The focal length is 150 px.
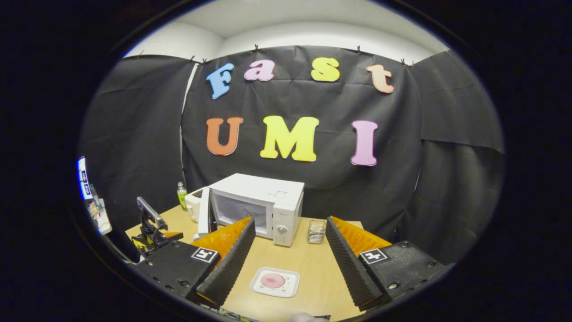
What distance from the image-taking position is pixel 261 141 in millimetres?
903

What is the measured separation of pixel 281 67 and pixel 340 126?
64.8 centimetres

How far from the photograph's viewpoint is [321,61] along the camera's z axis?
0.726m

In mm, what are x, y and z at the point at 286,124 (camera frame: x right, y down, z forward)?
(-7, -291, 880)

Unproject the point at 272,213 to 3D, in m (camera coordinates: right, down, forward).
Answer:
(-0.055, 0.209, 0.511)

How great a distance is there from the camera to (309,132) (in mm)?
854

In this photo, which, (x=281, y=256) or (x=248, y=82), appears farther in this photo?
(x=248, y=82)

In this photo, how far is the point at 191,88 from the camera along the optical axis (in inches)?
30.74

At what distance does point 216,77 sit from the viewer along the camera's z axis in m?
0.788

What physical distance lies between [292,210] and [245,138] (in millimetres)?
624

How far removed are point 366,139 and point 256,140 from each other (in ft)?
2.274

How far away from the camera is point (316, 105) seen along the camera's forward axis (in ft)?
2.667

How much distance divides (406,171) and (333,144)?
0.564m

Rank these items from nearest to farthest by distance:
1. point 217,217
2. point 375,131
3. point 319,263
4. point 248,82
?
point 319,263 → point 217,217 → point 375,131 → point 248,82

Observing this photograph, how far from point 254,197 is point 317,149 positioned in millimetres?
510

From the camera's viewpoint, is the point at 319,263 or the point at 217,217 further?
the point at 217,217

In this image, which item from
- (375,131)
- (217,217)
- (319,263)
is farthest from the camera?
(375,131)

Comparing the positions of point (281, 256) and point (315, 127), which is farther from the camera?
point (315, 127)

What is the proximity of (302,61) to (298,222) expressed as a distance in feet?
3.865

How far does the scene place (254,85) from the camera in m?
0.848

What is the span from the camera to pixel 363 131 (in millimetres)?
752

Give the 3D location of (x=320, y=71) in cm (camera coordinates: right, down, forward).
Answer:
(22.3, -71.4, 75.2)

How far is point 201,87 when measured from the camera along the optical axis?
2.610ft
